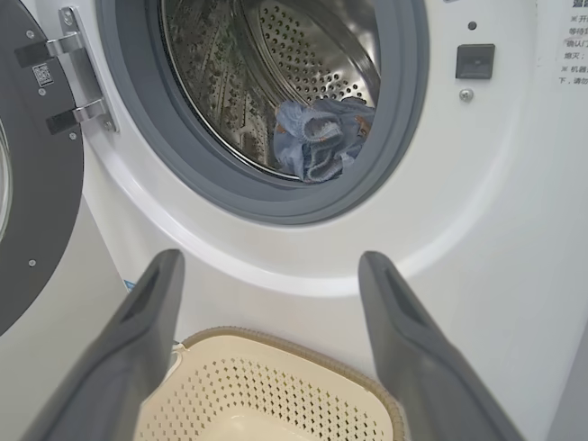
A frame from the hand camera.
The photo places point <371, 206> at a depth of 381 mm.
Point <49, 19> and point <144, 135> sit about 152 mm from each other.
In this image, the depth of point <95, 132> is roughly 487 mm.
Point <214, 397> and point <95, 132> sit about 363 mm from each other.
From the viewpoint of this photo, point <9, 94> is 395 mm away.
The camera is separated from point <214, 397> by 567 mm.
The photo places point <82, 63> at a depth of 430 mm.
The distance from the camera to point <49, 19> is 414 mm.
